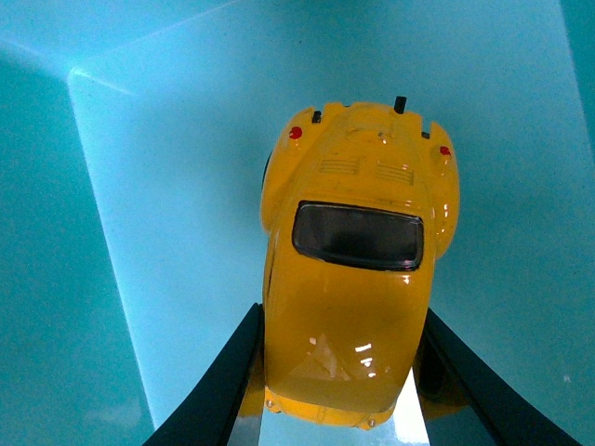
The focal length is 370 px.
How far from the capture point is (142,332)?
0.557ft

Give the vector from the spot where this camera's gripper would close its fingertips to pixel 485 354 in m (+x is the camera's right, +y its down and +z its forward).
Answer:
(0.062, 0.026, 0.037)

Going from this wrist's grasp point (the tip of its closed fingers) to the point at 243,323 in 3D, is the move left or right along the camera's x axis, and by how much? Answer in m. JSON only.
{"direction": "left", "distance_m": 0.021}

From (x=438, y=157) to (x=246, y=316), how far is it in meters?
0.06

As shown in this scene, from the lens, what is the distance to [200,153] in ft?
0.52

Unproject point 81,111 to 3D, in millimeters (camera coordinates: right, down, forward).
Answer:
(-101, -55, 171)

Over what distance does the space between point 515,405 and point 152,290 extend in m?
0.15

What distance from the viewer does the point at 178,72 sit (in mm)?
160

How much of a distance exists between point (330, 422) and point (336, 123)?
70 millimetres

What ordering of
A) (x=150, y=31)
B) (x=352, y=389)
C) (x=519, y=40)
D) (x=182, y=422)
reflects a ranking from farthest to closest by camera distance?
(x=150, y=31) > (x=519, y=40) > (x=352, y=389) > (x=182, y=422)

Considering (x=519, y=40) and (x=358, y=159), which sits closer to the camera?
(x=358, y=159)

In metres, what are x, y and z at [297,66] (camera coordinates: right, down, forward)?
(0.000, -0.065, 0.148)

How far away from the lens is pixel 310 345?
0.08 m

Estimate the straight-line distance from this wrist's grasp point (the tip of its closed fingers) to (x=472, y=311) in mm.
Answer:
69

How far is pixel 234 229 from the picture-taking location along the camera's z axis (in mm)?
157

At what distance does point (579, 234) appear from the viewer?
13.1 cm

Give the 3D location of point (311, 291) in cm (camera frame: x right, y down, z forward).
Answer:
(0.3, 1.3, 7.7)

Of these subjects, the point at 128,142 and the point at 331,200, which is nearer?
the point at 331,200

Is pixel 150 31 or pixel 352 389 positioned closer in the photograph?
pixel 352 389

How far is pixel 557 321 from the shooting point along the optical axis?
0.438 feet

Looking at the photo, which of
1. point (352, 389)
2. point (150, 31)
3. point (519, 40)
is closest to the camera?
point (352, 389)

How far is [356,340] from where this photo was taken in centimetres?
7.9

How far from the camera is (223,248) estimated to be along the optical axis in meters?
0.16

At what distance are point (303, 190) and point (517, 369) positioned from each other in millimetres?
117

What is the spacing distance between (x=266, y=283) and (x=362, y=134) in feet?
0.13

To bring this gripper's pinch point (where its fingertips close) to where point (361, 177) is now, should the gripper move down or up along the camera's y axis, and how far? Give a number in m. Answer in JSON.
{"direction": "up", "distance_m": 0.032}
